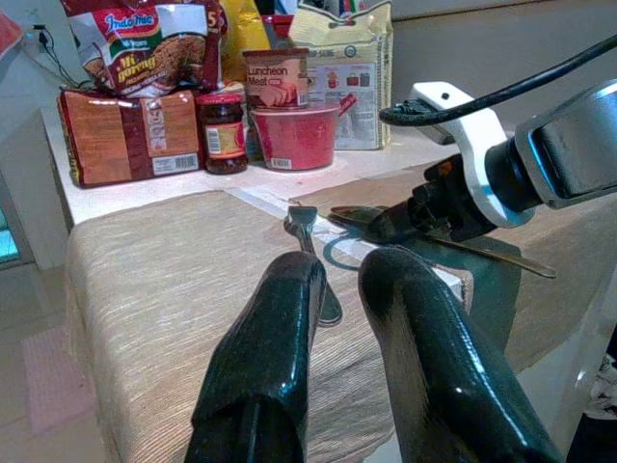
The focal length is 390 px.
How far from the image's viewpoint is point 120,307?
0.256 meters

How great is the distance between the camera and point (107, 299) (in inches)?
10.46

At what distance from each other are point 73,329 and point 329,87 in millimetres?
466

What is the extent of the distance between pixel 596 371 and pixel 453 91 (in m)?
0.555

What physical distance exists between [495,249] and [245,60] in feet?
1.392

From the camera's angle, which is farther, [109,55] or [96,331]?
[109,55]

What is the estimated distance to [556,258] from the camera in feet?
1.157

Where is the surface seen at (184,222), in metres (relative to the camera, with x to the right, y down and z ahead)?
(-0.126, -0.009, 0.382)

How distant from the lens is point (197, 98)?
1.716ft

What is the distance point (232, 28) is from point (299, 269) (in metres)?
0.567

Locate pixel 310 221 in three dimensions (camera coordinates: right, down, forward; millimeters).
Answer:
(-2, -9, 343)

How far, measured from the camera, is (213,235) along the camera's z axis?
35.1 centimetres

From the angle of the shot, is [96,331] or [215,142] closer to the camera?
[96,331]

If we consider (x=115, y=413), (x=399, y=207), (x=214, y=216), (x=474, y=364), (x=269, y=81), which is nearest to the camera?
(x=474, y=364)

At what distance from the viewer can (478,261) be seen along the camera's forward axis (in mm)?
289

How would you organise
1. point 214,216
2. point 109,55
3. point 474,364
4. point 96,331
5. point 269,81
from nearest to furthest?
point 474,364, point 96,331, point 214,216, point 109,55, point 269,81

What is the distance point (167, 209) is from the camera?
1.369 ft

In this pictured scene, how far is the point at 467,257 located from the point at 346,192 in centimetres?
18.3

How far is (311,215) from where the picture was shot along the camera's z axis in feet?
1.142

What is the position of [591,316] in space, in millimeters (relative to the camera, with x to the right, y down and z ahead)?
(353, 109, 495)

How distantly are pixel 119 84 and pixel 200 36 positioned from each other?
119 mm

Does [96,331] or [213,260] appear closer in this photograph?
[96,331]

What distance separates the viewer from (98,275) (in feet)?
0.974
